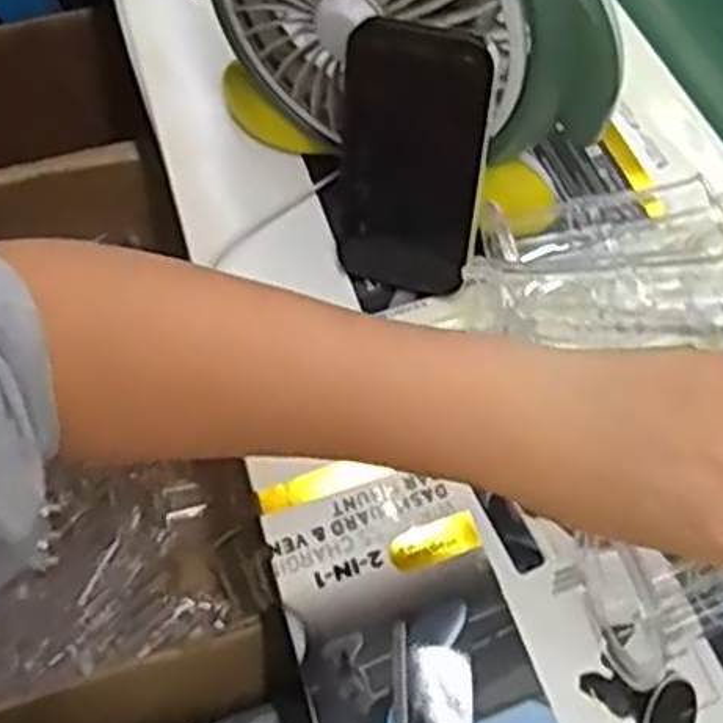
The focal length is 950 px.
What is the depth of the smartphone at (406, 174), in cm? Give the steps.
Opposite edges: (424, 25), (394, 292)
Actual span across the view ≈ 14.2 cm
Span in pixels = √((424 - 394)² + (292 - 25)²) = 269 px
Depth = focal length × actual span / span in pixels = 950 × 14.2 / 269 = 50.1 cm
